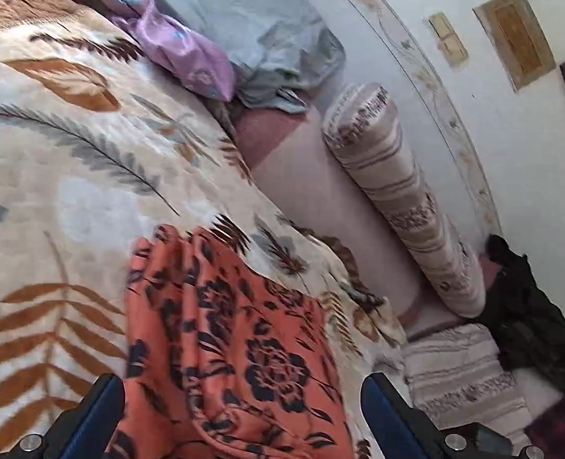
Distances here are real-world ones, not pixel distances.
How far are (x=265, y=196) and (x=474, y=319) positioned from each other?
80.6 centimetres

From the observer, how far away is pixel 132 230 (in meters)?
0.267

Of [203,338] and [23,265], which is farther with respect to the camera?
[203,338]

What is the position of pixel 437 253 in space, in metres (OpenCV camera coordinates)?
(0.396, 0.046, 0.742)

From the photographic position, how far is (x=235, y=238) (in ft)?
1.392

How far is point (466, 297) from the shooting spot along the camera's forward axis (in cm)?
83.5

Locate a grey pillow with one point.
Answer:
(231,5)

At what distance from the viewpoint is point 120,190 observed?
0.926 feet

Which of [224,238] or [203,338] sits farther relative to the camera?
[224,238]

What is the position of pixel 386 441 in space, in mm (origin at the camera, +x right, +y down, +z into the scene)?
(35, 63, 80)

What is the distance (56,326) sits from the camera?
14.8 centimetres

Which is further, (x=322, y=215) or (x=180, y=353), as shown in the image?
(x=322, y=215)

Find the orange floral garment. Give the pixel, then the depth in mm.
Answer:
(242, 374), 215 mm

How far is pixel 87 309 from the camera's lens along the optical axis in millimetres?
177

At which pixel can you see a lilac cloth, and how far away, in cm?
[179, 51], 45.5 cm

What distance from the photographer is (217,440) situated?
155 mm

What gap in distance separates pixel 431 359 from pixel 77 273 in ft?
3.101

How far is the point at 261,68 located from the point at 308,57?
179 millimetres

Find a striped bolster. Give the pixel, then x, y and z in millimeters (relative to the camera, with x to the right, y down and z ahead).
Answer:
[398, 191], at (252, -89, 663)

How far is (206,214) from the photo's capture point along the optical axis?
395 mm

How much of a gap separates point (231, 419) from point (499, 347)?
98.2 centimetres
